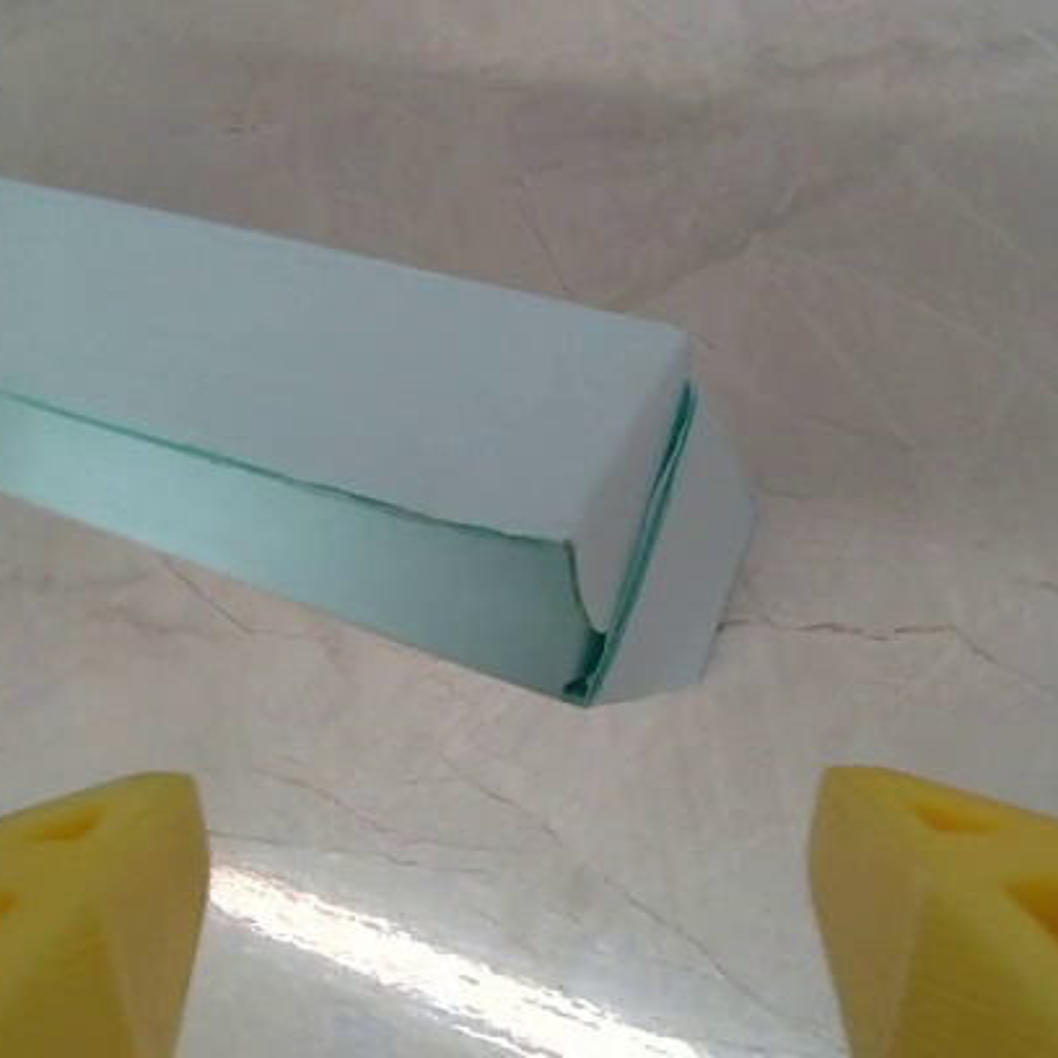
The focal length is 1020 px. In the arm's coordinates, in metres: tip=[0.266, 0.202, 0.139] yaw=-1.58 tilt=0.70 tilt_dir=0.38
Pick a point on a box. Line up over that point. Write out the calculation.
Box: pixel (481, 473)
Where the gripper would land: (687, 709)
Error right in the image ~ -0.006 m
Error up in the image ~ 0.035 m
Image right, in the arm's axes = (cos(yaw), sin(yaw)) = (cos(-1.58), sin(-1.58)) = (-0.009, -1.000)
Image up, in the arm's axes = (-sin(yaw), cos(yaw)) = (1.000, -0.009)
Move = error right * image right + error up * image up = -0.006 * (-0.009, -1.000) + 0.035 * (1.000, -0.009) = (0.035, 0.006) m
Target = tip + move = (0.266, 0.202) + (0.035, 0.006) = (0.301, 0.208) m
Distance to move = sqrt(0.035**2 + 0.006**2) = 0.036 m
Lined up before the move (within 0.02 m)? 0.036 >= 0.02, so no
